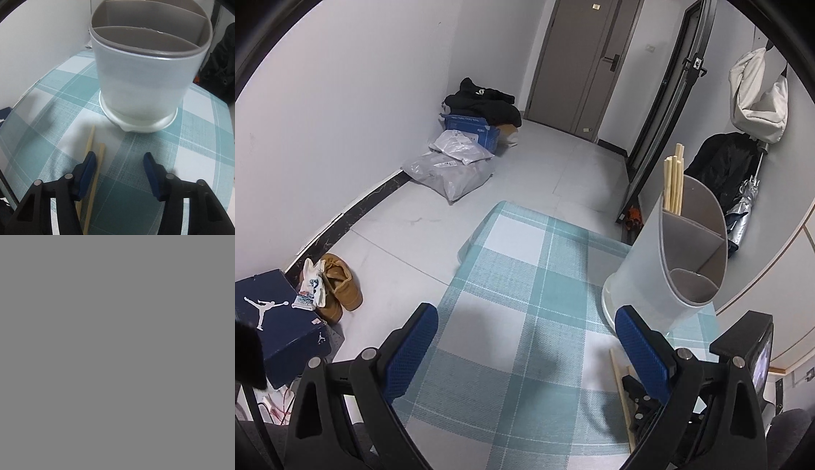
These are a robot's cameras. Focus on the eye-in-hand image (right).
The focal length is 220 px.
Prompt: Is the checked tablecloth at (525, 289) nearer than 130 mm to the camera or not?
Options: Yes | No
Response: No

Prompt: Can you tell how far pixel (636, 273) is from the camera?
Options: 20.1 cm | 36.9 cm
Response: 20.1 cm

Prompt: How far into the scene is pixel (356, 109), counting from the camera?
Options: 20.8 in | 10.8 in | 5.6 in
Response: 20.8 in

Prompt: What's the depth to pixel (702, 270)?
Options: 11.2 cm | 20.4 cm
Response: 20.4 cm

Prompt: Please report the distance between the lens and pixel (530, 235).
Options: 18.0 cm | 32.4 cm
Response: 32.4 cm

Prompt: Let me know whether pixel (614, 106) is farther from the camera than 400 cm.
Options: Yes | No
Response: No

